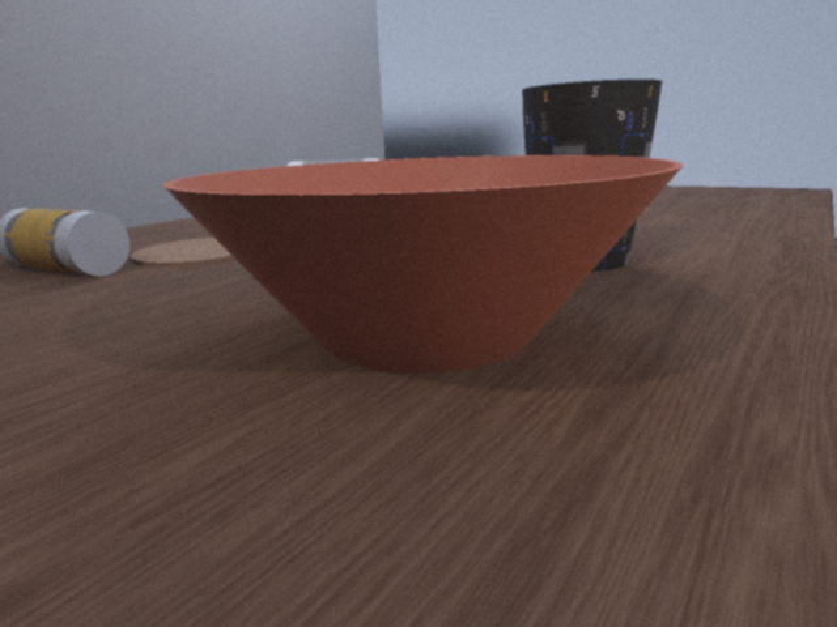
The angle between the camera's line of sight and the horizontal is 18°.
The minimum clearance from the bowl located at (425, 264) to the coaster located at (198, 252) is 14.2 centimetres.
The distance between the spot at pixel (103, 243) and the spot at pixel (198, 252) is 6.7 centimetres.
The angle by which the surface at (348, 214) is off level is 55°.
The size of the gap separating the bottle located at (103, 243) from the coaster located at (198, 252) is 1.1 centimetres.
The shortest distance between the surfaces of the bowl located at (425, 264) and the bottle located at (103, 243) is 16.5 centimetres.
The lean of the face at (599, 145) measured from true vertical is 5°.
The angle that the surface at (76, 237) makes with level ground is 89°.
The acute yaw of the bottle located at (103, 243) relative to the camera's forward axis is 62°.
